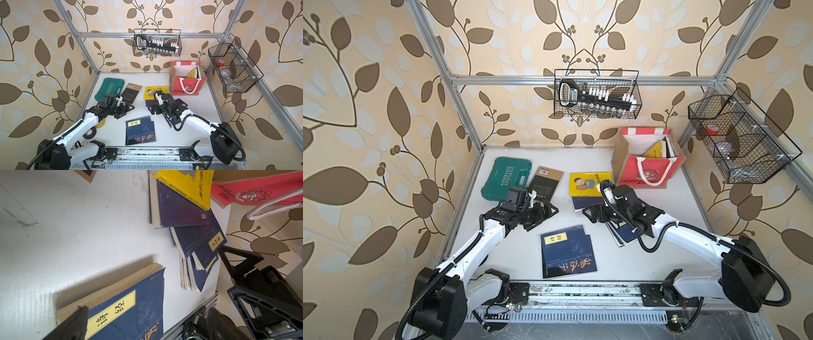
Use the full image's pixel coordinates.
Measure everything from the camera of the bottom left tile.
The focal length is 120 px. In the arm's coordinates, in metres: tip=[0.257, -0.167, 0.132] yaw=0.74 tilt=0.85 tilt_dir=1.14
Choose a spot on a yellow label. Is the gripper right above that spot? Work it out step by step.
Yellow label: pixel (112, 314)
Where the gripper would land: (89, 273)
Gap right in the image ≈ 0.018 m
Gap up in the image ≈ -0.059 m
Image right, in the arm's axes = (cos(yaw), sin(yaw)) = (cos(0.74), sin(0.74)) = (0.738, 0.674)
Image up, in the arm's axes = (-sin(yaw), cos(yaw)) = (-0.674, 0.738)
Move = gap right × image right + gap up × image up = 0.018 × (0.738, 0.674) + (-0.059) × (-0.674, 0.738) = (0.053, -0.031) m
New position = tip + move = (0.257, -0.167) + (0.053, -0.031) = (0.310, -0.198) m
Distance to move = √(0.053² + (-0.031)²) = 0.061 m
Lined up (within 0.02 m)? 0.061 ≥ 0.02, so no
